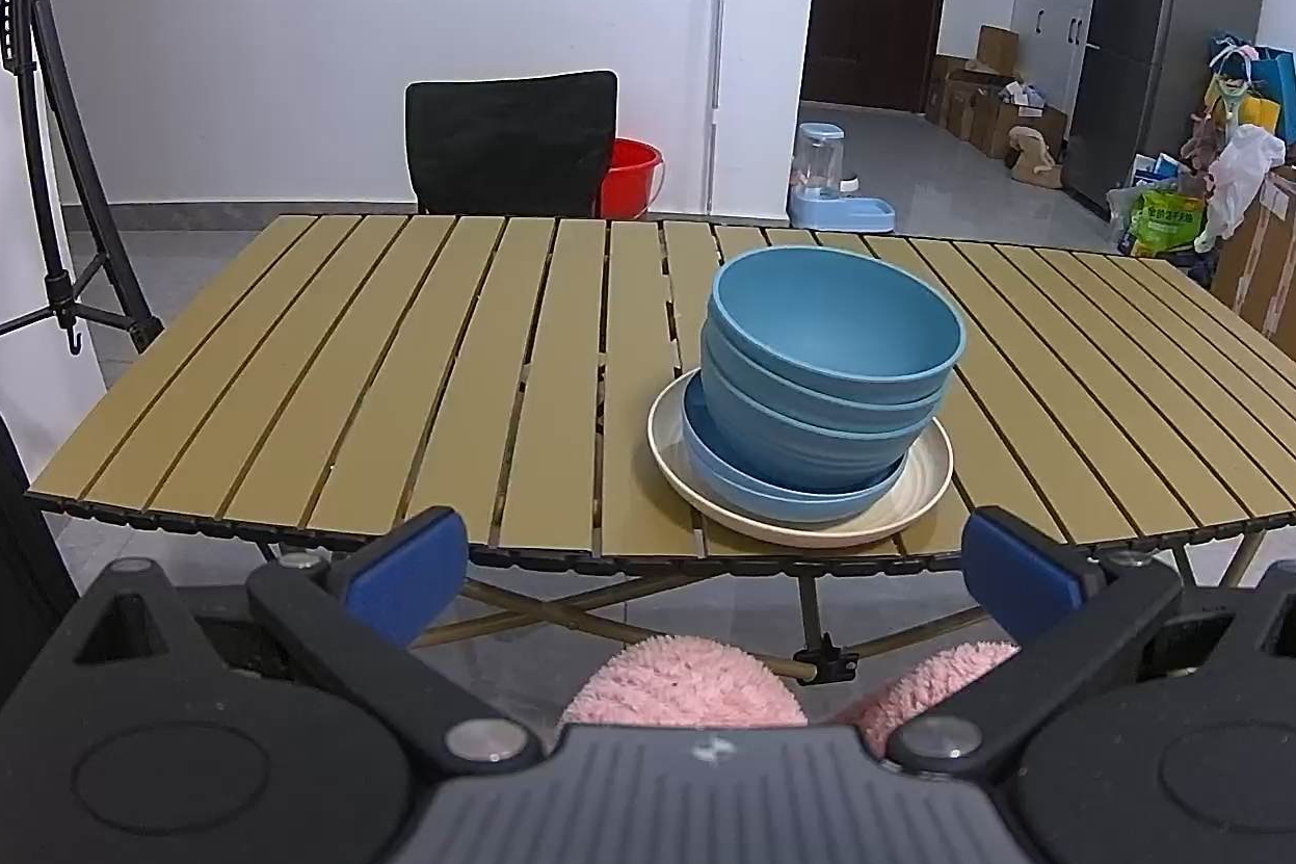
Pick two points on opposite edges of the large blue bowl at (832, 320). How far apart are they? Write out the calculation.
Real span ≈ 14.9 cm
Opposite edges: (712, 287), (957, 357)
Span in the image = sqrt((957 - 712)^2 + (357 - 287)^2) = 255 px
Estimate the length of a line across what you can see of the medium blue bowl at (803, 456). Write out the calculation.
Real span ≈ 10.9 cm
Opposite edges: (714, 420), (900, 460)
Span in the image = sqrt((900 - 714)^2 + (460 - 420)^2) = 190 px
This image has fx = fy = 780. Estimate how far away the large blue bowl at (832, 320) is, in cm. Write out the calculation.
Depth = focal length * real span / span in the image = 780 * 14.9 / 255 = 45.6 cm
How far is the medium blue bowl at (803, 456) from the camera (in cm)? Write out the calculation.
Depth = focal length * real span / span in the image = 780 * 10.9 / 190 = 44.7 cm
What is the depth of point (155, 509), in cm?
38.3
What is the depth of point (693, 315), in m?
0.69
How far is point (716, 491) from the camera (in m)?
0.44
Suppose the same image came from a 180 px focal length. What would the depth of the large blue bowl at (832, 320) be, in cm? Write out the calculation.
Depth = focal length * real span / span in the image = 180 * 14.9 / 255 = 10.5 cm
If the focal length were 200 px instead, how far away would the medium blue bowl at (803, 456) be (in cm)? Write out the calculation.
Depth = focal length * real span / span in the image = 200 * 10.9 / 190 = 11.5 cm
